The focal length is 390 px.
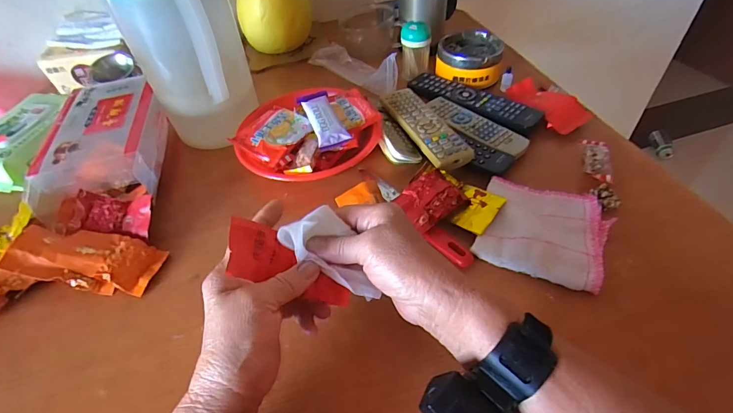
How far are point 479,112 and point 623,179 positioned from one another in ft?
0.65

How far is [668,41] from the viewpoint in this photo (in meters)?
1.19

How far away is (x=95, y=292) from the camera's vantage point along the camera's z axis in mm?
407

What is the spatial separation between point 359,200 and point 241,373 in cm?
24.2

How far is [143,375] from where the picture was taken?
34.9 centimetres

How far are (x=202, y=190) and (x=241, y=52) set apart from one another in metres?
0.19

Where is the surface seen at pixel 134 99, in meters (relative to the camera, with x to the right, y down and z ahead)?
(-0.308, -0.142, 0.519)

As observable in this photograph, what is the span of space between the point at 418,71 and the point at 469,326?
0.48 meters

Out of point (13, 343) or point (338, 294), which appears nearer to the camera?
point (338, 294)

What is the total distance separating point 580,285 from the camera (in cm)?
36.6

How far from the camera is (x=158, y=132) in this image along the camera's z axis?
0.52 m

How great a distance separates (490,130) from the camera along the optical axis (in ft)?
1.70

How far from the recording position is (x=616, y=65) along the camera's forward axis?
122.1 centimetres

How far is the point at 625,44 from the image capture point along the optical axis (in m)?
1.18

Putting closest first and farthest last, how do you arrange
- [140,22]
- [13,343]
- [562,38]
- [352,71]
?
1. [13,343]
2. [140,22]
3. [352,71]
4. [562,38]

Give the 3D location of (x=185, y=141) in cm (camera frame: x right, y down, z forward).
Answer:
(-26.2, -9.4, 56.5)

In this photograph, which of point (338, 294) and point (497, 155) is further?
point (497, 155)

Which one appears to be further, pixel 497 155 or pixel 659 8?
pixel 659 8

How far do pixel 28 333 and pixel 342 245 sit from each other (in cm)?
33.7

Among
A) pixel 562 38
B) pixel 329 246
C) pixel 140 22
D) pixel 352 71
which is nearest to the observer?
pixel 329 246

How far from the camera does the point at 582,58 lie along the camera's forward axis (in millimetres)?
1149

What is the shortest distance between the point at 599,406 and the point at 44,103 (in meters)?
0.76

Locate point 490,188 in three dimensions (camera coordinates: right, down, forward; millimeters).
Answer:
(144, -21, 448)
